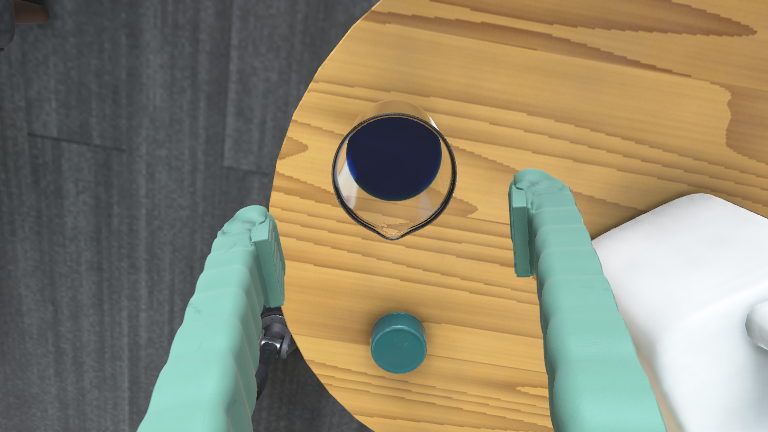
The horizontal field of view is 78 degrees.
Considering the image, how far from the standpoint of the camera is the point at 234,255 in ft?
0.61

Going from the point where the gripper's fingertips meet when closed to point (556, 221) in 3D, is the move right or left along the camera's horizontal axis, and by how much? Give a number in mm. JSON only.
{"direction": "right", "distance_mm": 59}

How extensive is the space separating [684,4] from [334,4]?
0.58m

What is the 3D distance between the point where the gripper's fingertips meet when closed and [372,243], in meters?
0.15

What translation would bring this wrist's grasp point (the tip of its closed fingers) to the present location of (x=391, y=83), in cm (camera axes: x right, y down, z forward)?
(0.1, -10.2, 10.7)

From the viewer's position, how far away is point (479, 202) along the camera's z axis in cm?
36.8

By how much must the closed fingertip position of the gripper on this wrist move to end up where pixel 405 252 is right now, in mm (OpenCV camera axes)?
(13, 24, 149)

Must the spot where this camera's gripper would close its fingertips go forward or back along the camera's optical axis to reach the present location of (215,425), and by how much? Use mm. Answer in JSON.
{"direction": "back", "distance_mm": 137}

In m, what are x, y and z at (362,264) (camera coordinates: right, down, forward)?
(-0.018, 0.040, 0.387)

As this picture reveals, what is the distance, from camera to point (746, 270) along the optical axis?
26.3 centimetres

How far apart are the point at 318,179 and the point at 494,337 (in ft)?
0.66

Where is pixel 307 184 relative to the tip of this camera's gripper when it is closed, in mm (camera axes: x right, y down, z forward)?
(-64, -30, 133)

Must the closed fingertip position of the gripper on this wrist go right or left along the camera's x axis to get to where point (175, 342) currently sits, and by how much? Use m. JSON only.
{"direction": "left", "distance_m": 0.061}

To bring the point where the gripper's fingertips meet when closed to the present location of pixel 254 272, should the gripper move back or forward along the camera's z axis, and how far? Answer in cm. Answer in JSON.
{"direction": "back", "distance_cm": 4.4}

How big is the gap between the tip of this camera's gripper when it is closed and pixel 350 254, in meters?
0.16

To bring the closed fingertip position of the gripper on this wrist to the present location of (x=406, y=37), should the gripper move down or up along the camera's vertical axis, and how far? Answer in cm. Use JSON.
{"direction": "up", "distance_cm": 13.1}

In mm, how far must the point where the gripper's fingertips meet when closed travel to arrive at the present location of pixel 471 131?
149

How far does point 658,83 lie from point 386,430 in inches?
14.49

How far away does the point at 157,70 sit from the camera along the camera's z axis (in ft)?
2.70

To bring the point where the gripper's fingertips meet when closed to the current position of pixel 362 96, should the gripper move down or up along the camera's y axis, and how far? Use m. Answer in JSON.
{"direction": "up", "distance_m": 0.093}
